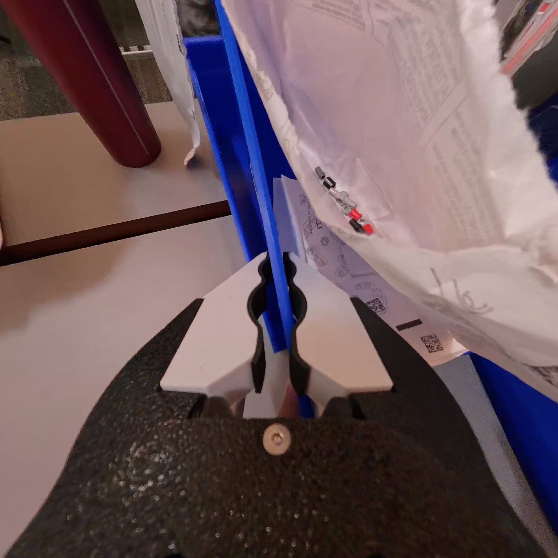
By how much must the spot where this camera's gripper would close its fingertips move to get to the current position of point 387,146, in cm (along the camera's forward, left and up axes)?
(-5.0, -4.7, 4.4)

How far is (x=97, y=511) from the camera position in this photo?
4.1 centimetres

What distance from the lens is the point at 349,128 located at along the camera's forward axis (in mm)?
116

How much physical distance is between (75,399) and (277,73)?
0.314 metres

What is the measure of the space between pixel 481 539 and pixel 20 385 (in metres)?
0.339

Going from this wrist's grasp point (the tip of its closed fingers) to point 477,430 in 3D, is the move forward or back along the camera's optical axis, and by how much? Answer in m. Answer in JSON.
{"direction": "forward", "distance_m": 0.125}

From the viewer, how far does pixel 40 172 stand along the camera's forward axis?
0.269m

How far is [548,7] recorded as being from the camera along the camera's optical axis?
0.108 metres

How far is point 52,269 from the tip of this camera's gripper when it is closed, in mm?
259

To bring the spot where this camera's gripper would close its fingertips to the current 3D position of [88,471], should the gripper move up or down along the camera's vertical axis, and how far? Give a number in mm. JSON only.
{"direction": "down", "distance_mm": 54}

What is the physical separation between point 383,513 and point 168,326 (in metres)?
0.076

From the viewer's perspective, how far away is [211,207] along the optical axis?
295 millimetres

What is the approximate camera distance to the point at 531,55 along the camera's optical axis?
0.134 meters

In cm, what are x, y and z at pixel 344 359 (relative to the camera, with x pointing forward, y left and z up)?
(7.2, -2.0, -2.5)

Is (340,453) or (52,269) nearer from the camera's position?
(340,453)

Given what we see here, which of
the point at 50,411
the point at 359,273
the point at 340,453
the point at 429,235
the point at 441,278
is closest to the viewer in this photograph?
the point at 340,453

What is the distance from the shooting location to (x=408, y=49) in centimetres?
7.3

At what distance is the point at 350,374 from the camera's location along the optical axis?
68 mm

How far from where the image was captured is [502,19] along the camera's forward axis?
117mm

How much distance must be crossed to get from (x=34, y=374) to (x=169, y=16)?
12.54 inches

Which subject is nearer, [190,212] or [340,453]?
[340,453]

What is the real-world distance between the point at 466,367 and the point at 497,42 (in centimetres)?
34.6

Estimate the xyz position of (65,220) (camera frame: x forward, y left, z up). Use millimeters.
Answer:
(261, 238, 66)

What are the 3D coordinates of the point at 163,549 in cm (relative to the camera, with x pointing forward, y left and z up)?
(3.7, 1.8, -4.3)

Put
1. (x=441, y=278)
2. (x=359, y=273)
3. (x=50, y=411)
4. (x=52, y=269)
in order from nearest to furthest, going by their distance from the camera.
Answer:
1. (x=441, y=278)
2. (x=359, y=273)
3. (x=50, y=411)
4. (x=52, y=269)

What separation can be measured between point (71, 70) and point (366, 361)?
0.948 feet

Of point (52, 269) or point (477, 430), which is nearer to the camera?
point (52, 269)
